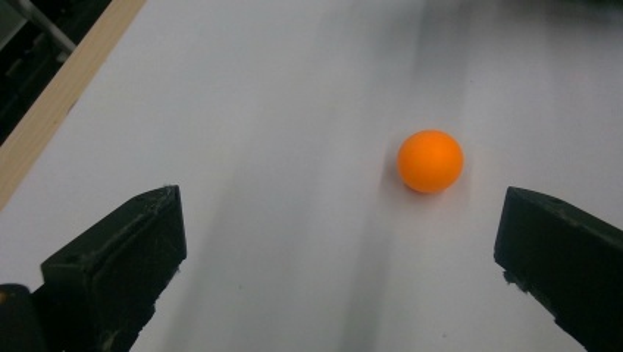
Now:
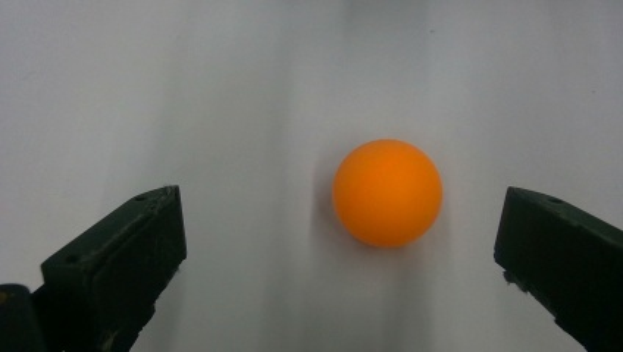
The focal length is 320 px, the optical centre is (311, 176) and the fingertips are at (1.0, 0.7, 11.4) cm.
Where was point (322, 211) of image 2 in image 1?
[387, 175]
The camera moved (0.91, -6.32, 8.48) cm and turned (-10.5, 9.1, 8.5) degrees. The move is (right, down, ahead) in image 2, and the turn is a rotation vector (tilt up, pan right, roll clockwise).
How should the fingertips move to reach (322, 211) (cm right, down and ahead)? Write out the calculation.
Match in image 1: (387, 175)
Lens distortion: small
Without the rotation = (387, 175) rotated by (10.5, -9.1, -8.5) degrees = (331, 109)
Shift in y = 109 - 211 = -102 px
Pixels from centre = 109 - 176 = -67 px
Depth = (focal length * move down - pixels from centre * move ahead) / shift = (320 * (-6.32) - (-67) * 8.48) / (-102) = (-2022.4 - (-568.16)) / (-102) = -1454.24 / (-102) = 14.3 cm
Right of the camera = (x - centre x) * depth / focal length = (322 - 311) * 14.3 / 320 = 0.5 cm
Down from the camera = (y - centre y) * depth / focal length = (211 - 176) * 14.3 / 320 = 1.6 cm
From the fingertips = (right, down, depth) - fingertips = (0.5, 1.6, 14.3) - (1.0, 0.7, 11.4) = (-0.5, 0.9, 2.9) cm
Between the fingers? no
